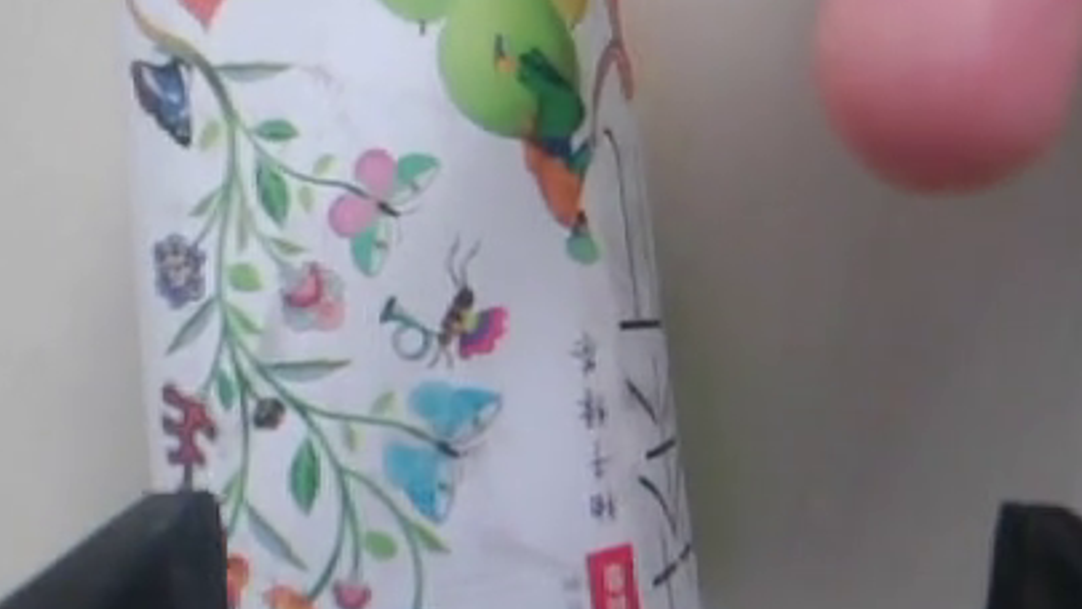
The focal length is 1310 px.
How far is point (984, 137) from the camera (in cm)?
8.1
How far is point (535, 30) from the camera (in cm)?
15.1
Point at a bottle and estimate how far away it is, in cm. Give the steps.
Position in the image: (428, 356)
Endpoints: (144, 399), (663, 329)
Apparent span = sqrt((663 - 144)^2 + (399 - 329)^2) = 524 px
True span: about 6.3 cm
Depth = focal length * true span / apparent span = 1310 * 6.3 / 524 = 15.8 cm
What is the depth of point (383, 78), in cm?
14.7
